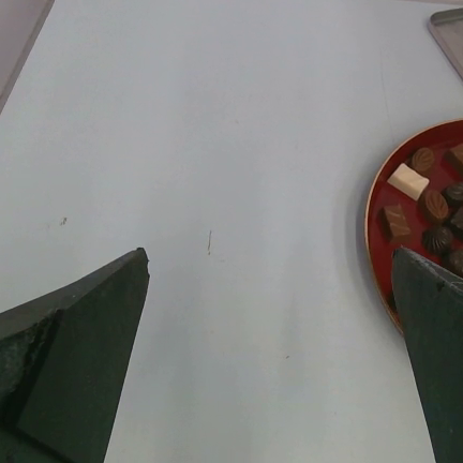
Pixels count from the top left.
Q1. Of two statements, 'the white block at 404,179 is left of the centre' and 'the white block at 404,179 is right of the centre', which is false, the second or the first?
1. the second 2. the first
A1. 2

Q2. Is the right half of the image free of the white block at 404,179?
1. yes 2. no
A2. 2

